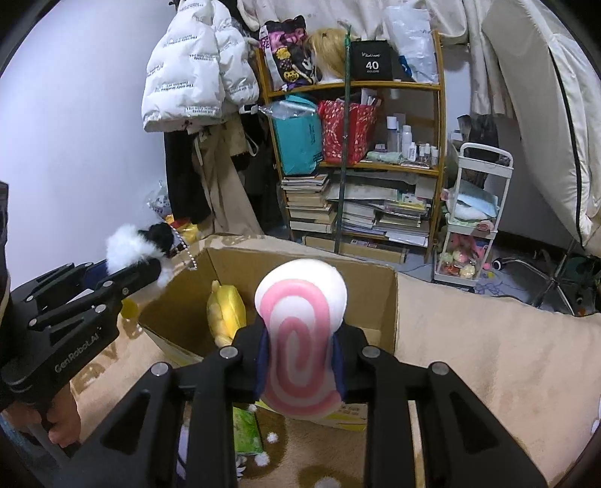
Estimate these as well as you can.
<question>Identify whichever of the point at (444, 158) and the point at (148, 220) lies farther from the camera.
Options: the point at (148, 220) | the point at (444, 158)</question>
<answer>the point at (148, 220)</answer>
<question>Can you tell how far the point at (179, 380) is from the camera?
Options: 9.6 centimeters | 4.3 centimeters | 6.4 centimeters</question>
<answer>6.4 centimeters</answer>
<question>What's the distance from my viewpoint to the point at (338, 245)?
Options: 99.0 centimeters | 359.8 centimeters | 188.7 centimeters | 51.9 centimeters</question>
<answer>99.0 centimeters</answer>
<question>How far is the point at (129, 231) from where the picture was taken?
Options: 27.7 centimeters | 57.0 centimeters | 13.5 centimeters | 6.6 centimeters</question>
<answer>13.5 centimeters</answer>
